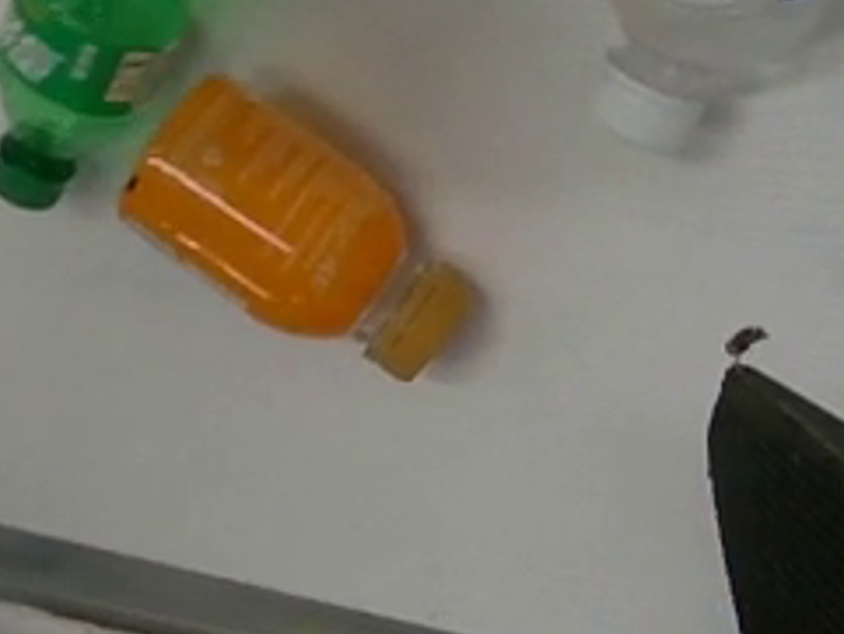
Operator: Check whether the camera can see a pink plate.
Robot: no
